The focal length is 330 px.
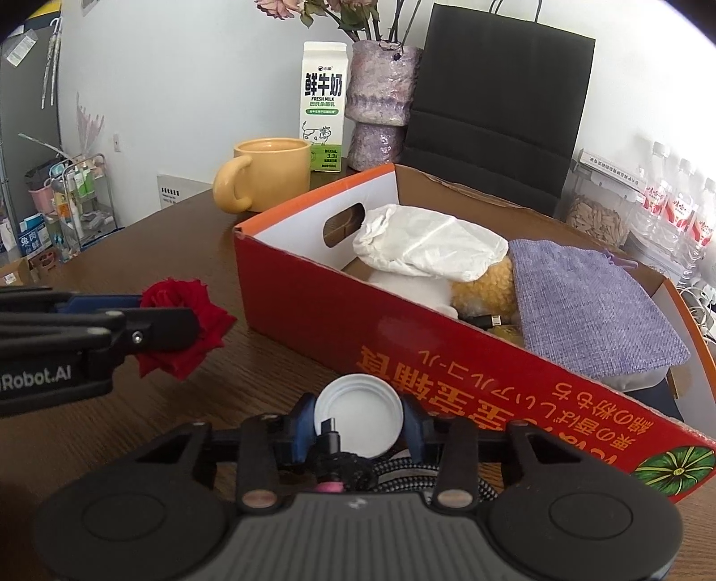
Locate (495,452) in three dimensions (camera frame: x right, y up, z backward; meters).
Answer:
(0.040, -0.038, -0.086)

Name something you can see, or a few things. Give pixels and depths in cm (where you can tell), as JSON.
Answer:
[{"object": "white lid", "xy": [358, 418], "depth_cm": 12.6}, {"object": "cable plug", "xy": [329, 440]}, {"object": "box wall", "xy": [403, 331], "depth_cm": 14.7}]

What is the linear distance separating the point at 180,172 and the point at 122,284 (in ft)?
3.00

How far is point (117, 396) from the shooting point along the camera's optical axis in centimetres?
16.0

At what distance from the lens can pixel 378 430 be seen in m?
0.12

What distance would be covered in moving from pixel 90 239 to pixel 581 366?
1914 millimetres

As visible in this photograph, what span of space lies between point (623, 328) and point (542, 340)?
0.165ft

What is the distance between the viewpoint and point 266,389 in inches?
7.15

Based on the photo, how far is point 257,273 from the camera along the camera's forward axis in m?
0.18

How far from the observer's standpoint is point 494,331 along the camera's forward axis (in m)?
0.21

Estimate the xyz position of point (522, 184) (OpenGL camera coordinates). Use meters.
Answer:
(0.237, 0.201, -0.413)

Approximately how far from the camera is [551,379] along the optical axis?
12.0 centimetres

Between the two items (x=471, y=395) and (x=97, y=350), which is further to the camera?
(x=471, y=395)

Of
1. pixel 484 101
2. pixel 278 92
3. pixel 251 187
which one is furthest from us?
pixel 278 92

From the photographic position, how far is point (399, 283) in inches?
7.34

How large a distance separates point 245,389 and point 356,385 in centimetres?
8.1

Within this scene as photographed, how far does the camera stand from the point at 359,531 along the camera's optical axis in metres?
0.05

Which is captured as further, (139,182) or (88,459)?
(139,182)
